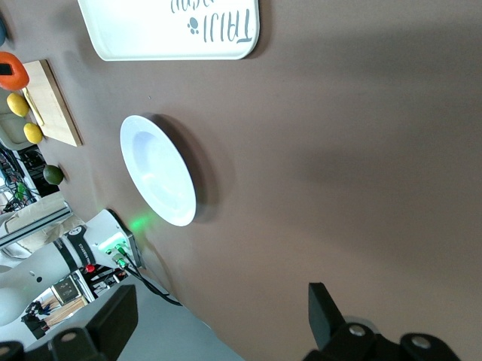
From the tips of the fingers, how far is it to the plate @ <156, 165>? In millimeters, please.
446
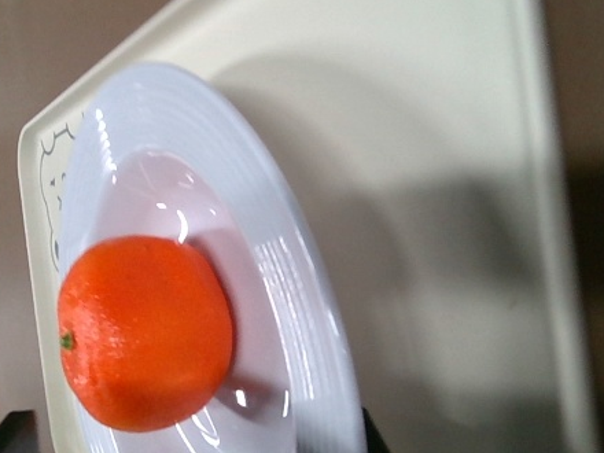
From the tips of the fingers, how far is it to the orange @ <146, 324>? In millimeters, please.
32
